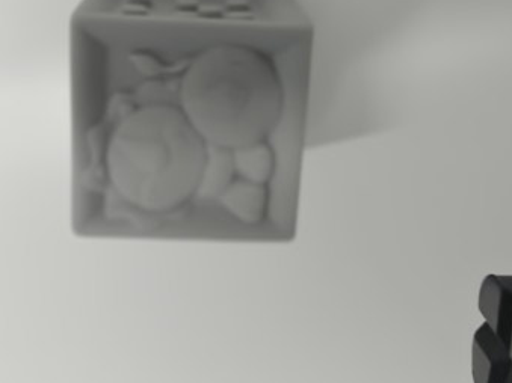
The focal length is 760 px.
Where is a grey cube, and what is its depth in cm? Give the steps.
Pixel: (189, 71)
Edges: (73, 104), (306, 112)
Apparent size = √((306 - 73)² + (112 - 104)²) = 233 px
True size ≈ 5.3 cm
Depth = focal length · true size / apparent size = 760 · 5.3 / 233 = 17.3 cm
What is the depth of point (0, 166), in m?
0.235
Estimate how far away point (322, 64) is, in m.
0.226
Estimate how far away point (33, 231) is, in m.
0.241
